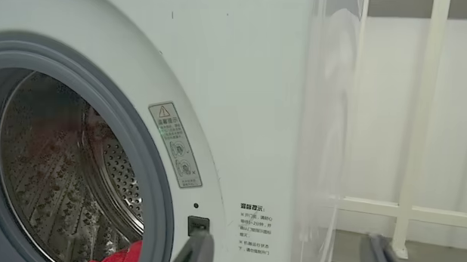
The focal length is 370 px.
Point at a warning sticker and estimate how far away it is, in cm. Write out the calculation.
Position in the image: (165, 115)
Opposite edges: (160, 103), (193, 187)
Apparent span = √((193 − 160)² + (187 − 103)²) = 90 px
Real span ≈ 8.3 cm
Distance from the camera = focal length × real span / apparent span = 370 × 8.3 / 90 = 34.1 cm
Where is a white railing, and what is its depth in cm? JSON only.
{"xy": [403, 211], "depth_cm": 113.8}
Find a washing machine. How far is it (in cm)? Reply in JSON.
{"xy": [27, 90], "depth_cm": 51.1}
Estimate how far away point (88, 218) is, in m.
0.739
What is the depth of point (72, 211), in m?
0.713
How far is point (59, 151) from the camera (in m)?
0.689
